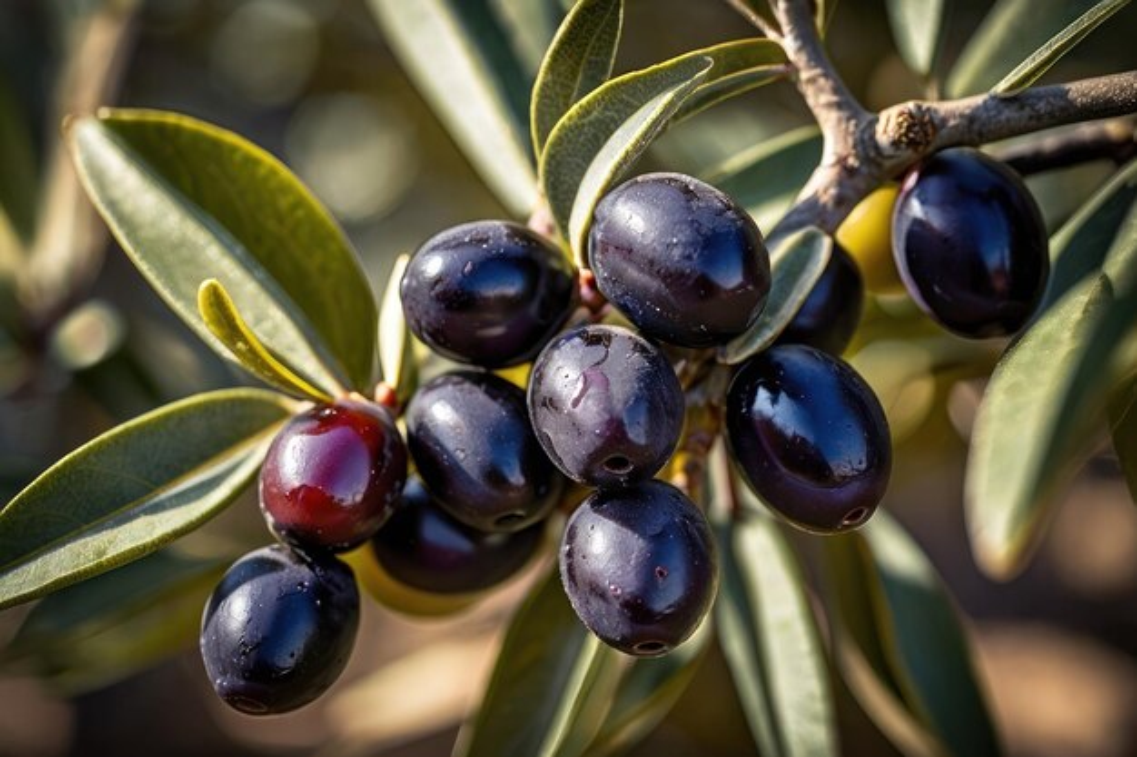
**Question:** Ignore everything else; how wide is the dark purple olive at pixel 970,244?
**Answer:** 1.6 centimetres

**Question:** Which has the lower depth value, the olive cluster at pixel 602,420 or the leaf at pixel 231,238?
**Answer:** The olive cluster

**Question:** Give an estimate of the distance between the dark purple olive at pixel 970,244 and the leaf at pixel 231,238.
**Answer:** 8.6 centimetres

